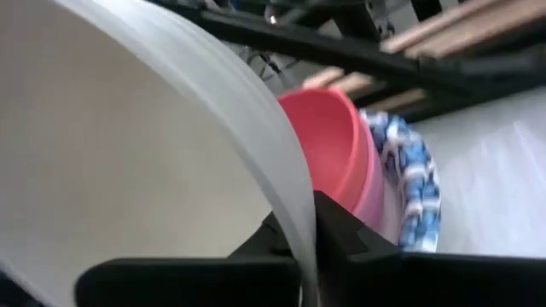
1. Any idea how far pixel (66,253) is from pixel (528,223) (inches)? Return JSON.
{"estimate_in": 11.6}
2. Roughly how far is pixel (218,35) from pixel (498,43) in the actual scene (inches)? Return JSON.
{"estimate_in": 11.0}
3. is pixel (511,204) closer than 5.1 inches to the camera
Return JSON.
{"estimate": false}
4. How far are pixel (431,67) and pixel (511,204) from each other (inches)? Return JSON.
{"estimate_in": 4.9}
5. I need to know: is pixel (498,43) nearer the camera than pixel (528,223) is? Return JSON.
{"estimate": false}
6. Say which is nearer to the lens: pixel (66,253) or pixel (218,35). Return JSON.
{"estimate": "pixel (66,253)"}
